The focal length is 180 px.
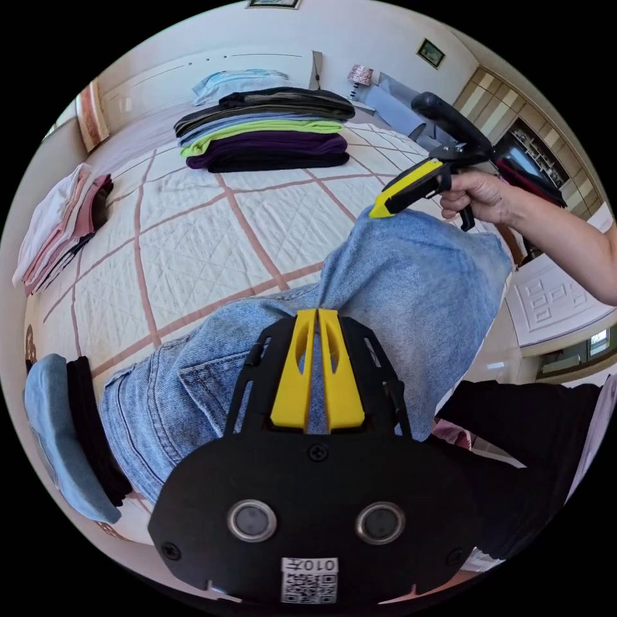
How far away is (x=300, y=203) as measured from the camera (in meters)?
0.29

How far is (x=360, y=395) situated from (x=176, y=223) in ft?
1.14

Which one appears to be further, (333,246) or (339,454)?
(333,246)

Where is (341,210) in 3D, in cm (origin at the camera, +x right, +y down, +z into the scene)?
(5.9, -19.5, 30.4)

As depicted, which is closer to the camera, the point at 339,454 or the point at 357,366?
the point at 339,454

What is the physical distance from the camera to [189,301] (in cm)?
20.5

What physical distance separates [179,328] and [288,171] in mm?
368

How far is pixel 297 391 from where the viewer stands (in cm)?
7.2

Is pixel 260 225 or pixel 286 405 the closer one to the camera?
pixel 286 405

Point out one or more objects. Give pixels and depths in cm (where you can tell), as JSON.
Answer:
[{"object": "quilted bed", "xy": [205, 218], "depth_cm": 24.4}, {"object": "light blue jeans", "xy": [392, 289]}]

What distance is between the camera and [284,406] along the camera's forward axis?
67 mm

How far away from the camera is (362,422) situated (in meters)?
0.06

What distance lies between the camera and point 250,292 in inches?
8.85

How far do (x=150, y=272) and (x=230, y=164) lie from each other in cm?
27.3

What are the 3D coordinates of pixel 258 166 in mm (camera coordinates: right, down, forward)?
(-110, -311, 295)

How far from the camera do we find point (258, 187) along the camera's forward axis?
28.5 centimetres

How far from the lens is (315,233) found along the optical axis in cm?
27.3

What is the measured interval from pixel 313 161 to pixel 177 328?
0.43 meters
